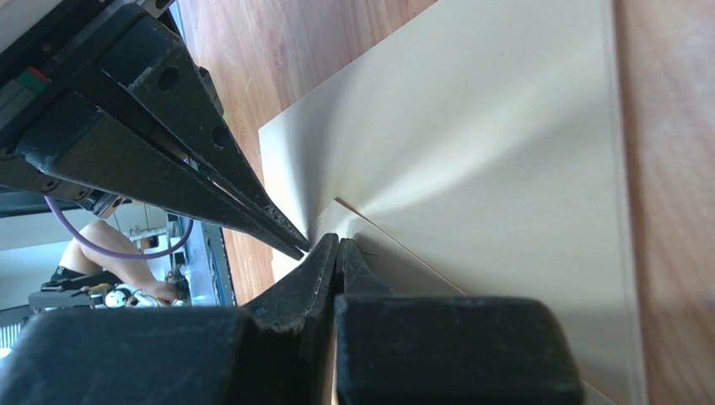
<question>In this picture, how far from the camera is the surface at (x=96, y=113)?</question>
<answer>Roughly 0.094 metres from the viewpoint.</answer>
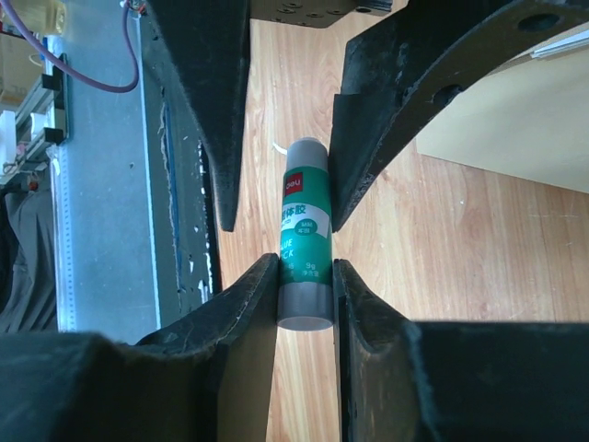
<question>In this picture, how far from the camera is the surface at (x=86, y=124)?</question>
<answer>Roughly 0.694 metres from the viewpoint.</answer>
